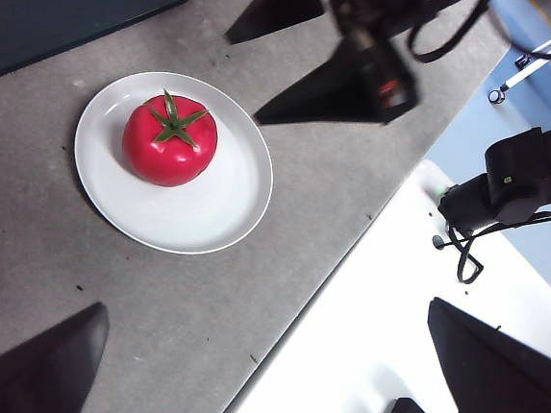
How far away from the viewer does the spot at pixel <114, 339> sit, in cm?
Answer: Roughly 34.3cm from the viewpoint.
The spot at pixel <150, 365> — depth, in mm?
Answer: It's 348mm away.
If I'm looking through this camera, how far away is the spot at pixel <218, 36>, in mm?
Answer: Looks like 509mm.
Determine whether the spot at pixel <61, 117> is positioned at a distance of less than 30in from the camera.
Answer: yep
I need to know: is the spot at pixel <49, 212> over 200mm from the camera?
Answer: yep
